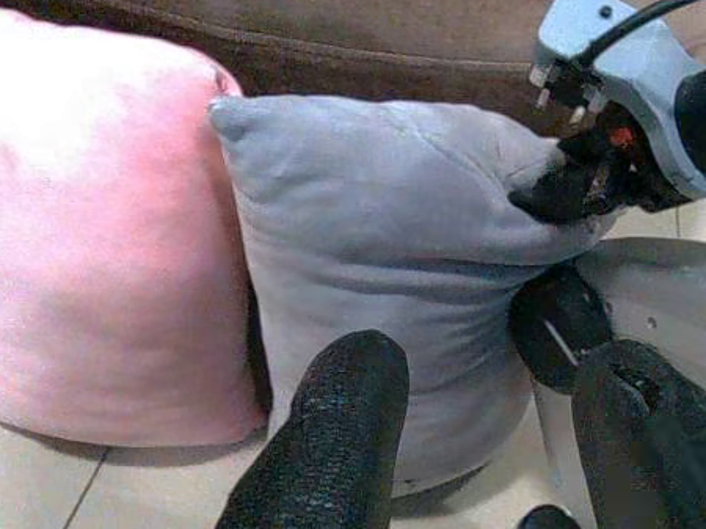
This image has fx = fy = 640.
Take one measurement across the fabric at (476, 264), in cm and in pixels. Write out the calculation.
Real span ≈ 22.9 cm
Edges: (260, 306), (595, 241)
Span in pixels = √((595 - 260)² + (306 - 241)²) = 341 px
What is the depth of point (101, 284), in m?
0.420
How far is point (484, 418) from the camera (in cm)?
51.1
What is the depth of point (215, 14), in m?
0.398
